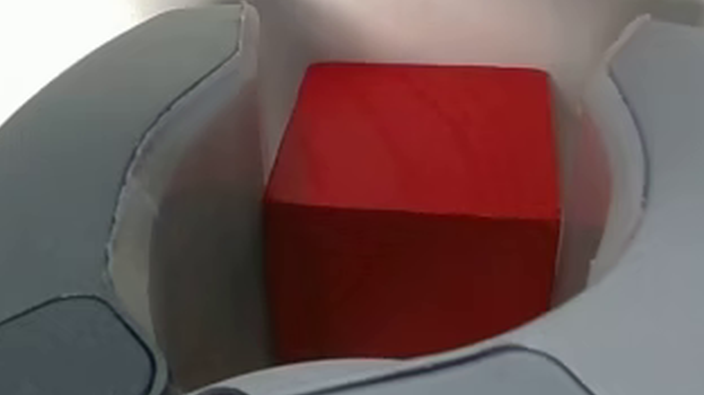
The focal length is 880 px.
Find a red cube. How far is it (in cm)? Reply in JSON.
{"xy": [409, 206], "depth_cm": 12.0}
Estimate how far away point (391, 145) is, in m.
0.132
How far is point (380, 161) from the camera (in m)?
0.129
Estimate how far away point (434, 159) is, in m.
0.128
